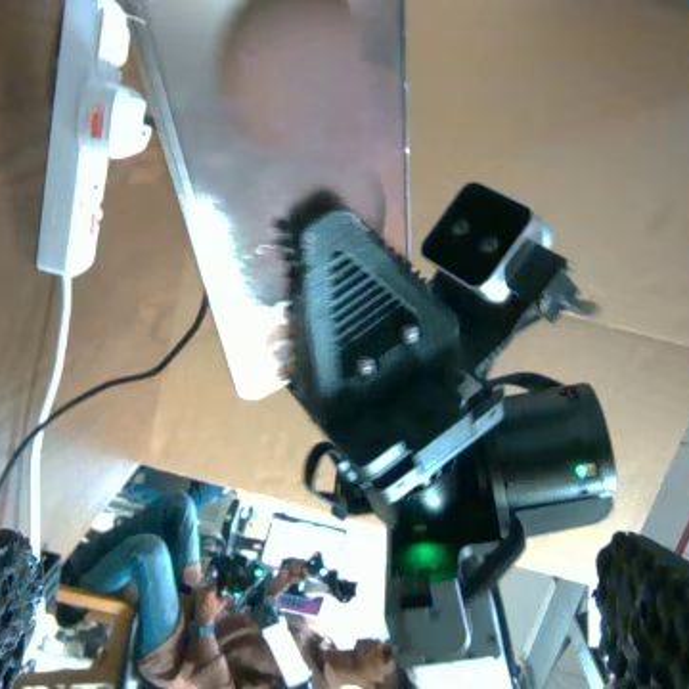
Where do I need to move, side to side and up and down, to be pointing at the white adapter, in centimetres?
15.9 cm to the left, 1.5 cm up
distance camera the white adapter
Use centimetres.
~43.9 cm
